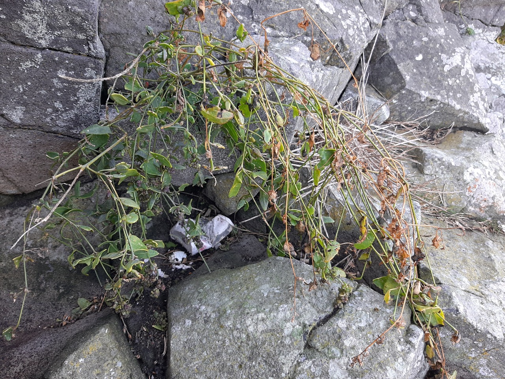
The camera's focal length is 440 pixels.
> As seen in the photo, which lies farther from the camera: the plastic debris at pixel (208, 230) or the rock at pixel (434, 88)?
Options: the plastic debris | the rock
the rock
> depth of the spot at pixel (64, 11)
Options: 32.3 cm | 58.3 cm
58.3 cm
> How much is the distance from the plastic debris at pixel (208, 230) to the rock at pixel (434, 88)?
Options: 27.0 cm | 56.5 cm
56.5 cm
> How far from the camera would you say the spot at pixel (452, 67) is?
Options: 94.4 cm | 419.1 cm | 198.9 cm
94.4 cm
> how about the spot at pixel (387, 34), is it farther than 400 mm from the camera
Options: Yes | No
Yes
